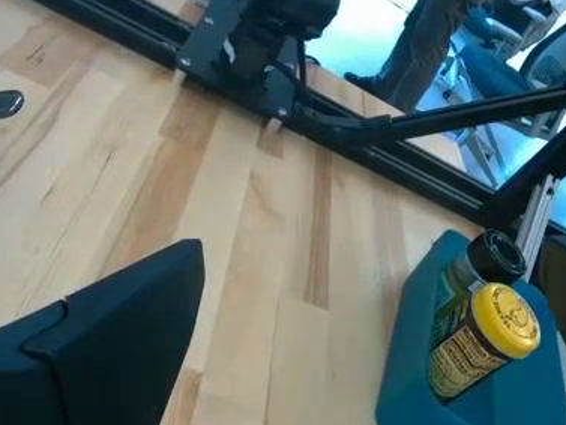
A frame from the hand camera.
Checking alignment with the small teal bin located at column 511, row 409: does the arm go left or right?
right

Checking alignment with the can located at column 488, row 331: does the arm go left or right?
right

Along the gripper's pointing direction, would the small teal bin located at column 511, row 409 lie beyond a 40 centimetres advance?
no

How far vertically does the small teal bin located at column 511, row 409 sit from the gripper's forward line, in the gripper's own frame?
25.3 centimetres down

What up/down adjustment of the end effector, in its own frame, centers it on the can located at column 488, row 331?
13.9 centimetres down

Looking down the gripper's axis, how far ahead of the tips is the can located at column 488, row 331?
approximately 15.6 centimetres

